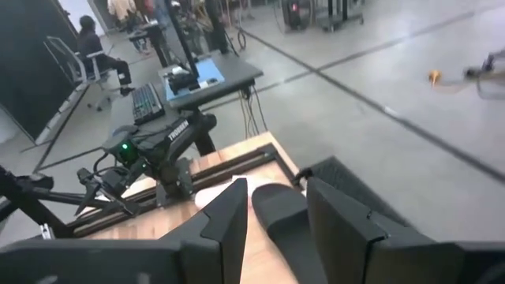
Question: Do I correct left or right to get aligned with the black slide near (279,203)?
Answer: right

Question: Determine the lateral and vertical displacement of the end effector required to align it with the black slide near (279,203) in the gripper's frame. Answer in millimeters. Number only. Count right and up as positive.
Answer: [43, -229]

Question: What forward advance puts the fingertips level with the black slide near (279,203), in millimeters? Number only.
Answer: 329

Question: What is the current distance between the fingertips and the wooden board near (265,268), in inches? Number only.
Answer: 16.3

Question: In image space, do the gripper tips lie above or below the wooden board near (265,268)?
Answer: above

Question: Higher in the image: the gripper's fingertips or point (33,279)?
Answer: the gripper's fingertips

